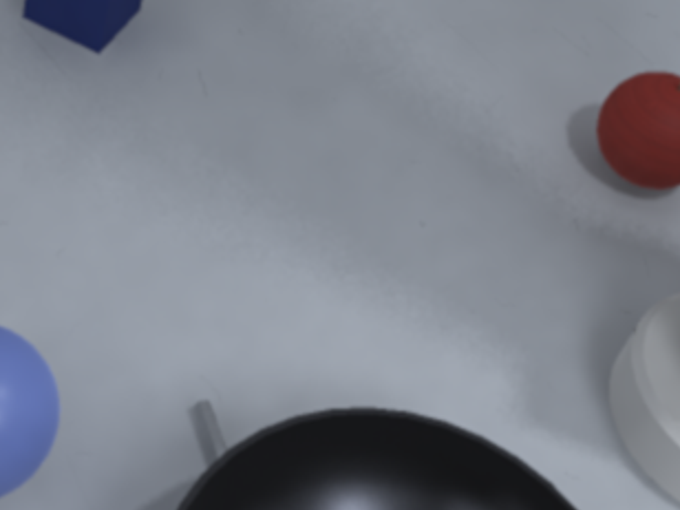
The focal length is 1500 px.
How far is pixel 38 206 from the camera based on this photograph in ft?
2.212

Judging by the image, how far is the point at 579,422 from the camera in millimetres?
670

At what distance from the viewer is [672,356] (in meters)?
0.662

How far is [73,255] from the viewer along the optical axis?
2.169ft

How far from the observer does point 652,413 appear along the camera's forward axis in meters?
0.642

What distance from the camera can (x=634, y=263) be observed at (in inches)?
29.43

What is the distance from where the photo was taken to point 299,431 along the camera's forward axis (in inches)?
22.75

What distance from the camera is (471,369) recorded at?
2.214 ft

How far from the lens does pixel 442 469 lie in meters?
0.598
